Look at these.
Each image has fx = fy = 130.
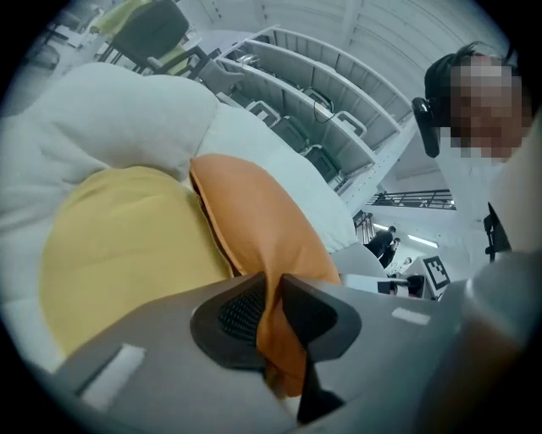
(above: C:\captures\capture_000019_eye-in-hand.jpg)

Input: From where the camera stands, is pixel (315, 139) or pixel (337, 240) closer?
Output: Pixel (337, 240).
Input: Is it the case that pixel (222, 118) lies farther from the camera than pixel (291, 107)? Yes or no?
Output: No.
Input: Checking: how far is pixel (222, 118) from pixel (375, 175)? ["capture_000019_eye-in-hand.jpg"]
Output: 1.465 metres.
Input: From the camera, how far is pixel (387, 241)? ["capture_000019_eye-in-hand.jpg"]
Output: 2.610 metres.
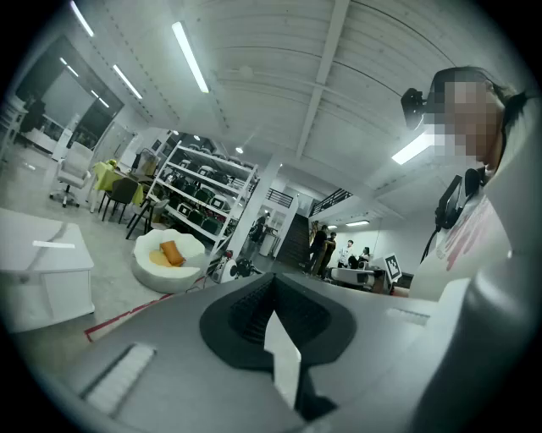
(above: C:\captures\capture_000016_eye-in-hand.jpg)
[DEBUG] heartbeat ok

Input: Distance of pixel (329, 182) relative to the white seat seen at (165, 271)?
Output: 3.056 metres.
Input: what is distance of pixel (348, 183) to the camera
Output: 2.543 metres.
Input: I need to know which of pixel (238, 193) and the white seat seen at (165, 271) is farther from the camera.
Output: Pixel (238, 193).
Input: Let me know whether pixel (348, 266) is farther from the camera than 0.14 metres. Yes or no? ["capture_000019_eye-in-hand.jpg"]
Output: Yes.
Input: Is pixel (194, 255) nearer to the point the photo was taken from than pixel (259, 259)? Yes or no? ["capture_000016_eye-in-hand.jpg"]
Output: Yes.
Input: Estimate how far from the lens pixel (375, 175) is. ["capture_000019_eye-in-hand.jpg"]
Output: 1.101 metres.
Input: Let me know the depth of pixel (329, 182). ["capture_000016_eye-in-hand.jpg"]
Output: 2.576 metres.
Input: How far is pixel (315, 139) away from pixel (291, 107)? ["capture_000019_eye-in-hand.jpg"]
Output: 0.398 metres.
